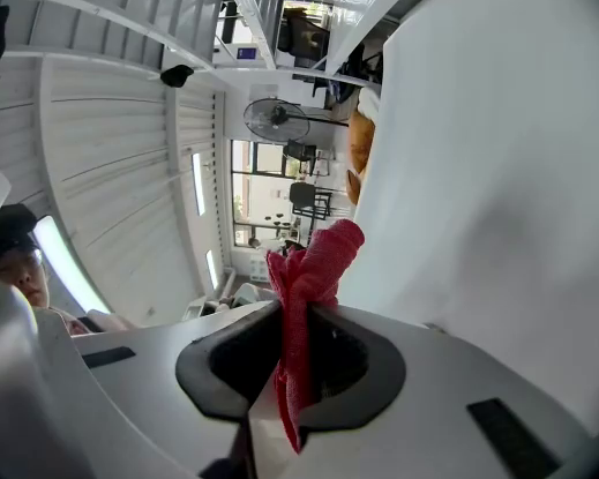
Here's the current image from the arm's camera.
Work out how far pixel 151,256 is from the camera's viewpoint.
around 2.29 m
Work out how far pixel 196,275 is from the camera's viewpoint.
around 3.65 m
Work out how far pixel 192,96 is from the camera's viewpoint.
around 2.32 m
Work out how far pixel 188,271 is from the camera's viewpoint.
around 3.49 m
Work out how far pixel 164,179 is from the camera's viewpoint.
around 2.31 m
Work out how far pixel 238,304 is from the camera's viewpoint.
around 0.21 m
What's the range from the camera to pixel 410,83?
around 0.16 m
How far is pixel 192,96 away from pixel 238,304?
around 4.00 m
